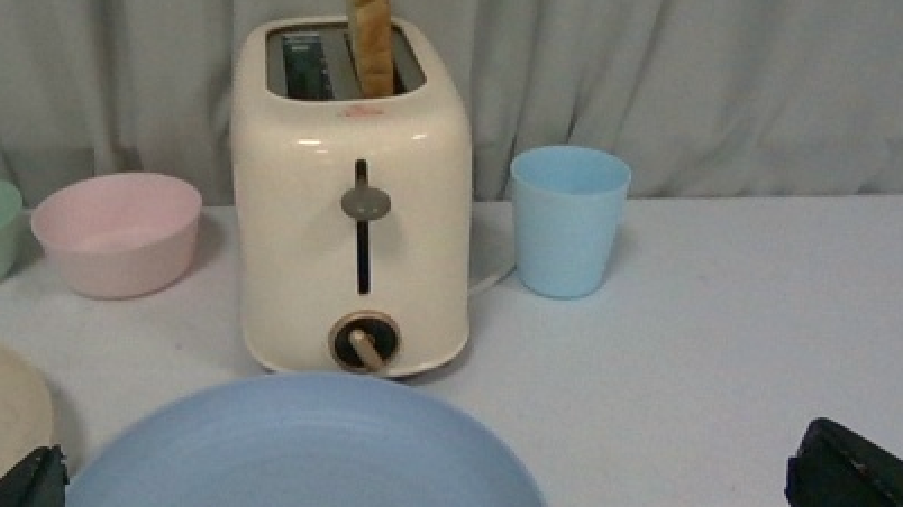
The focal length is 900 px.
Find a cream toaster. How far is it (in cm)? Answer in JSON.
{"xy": [351, 180], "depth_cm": 45.0}
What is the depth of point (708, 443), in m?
0.478
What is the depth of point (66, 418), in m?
0.511
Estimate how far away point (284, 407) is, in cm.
48.7
